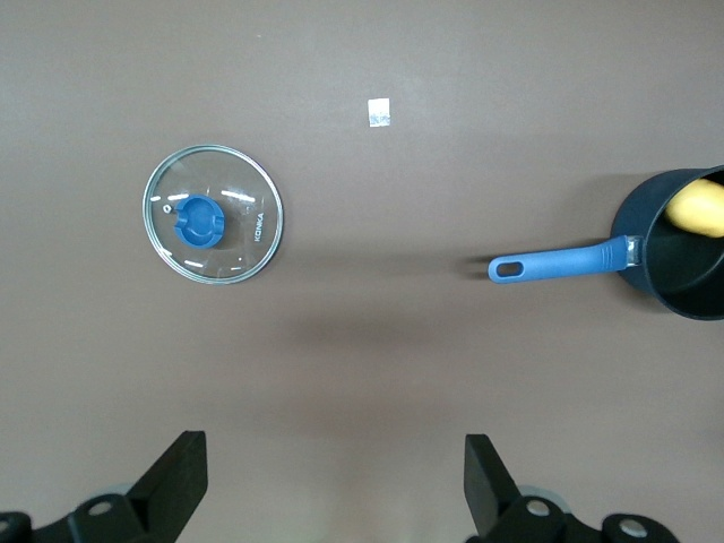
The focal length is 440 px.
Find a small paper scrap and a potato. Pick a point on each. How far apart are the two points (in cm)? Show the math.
Small paper scrap: at (379, 111), depth ≈ 51.1 cm
Potato: at (698, 208), depth ≈ 49.2 cm
Difference in the image plane ≈ 37.9 cm
Depth difference = 51.1 - 49.2 = 1.9 cm
Straight-line distance = sqrt(difference in the image plane^2 + depth difference^2) = sqrt(37.9^2 + 1.9^2) = 37.9 cm
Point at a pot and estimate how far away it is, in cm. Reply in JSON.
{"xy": [679, 284], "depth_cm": 55.6}
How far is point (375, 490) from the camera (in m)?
0.63
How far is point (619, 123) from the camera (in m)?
0.51
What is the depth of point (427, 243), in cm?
54.8
